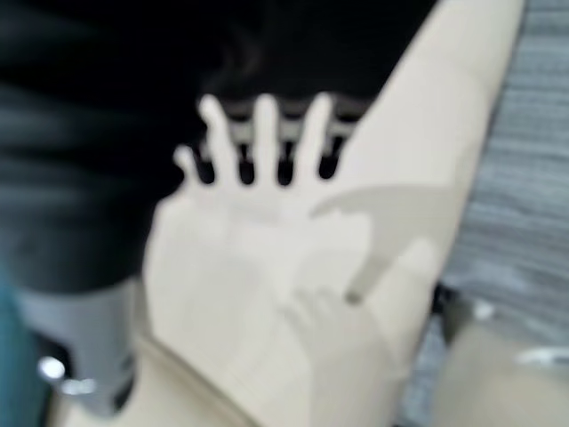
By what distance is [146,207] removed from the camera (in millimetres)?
72

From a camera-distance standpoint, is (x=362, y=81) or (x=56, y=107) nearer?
(x=56, y=107)

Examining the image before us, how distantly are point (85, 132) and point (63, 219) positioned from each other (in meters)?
0.022

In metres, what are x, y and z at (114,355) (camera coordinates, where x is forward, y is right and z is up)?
(0.096, -0.053, -0.044)

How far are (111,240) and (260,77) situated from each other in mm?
55

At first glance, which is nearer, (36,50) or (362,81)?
(36,50)

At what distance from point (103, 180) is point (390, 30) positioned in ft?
0.232

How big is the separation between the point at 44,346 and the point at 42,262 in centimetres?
3.7

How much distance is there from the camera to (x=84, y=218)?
64 mm

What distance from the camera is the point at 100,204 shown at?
0.063m

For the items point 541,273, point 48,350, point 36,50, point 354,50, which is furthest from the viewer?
point 541,273

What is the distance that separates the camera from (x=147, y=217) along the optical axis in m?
0.074

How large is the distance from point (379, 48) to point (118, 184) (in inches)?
2.67

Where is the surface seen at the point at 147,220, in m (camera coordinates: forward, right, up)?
(0.075, -0.033, 0.002)

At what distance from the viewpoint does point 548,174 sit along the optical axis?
672 mm

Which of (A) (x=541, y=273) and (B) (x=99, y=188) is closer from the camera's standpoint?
(B) (x=99, y=188)

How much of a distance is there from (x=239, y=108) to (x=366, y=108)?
0.138ft

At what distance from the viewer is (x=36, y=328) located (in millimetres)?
83

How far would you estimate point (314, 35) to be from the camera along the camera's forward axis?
61 mm

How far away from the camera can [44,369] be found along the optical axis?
9.3 cm

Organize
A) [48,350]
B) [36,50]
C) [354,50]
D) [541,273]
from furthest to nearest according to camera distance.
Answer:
[541,273], [48,350], [354,50], [36,50]

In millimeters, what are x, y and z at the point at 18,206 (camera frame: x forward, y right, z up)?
(60, -54, 4)

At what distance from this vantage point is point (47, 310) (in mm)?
78
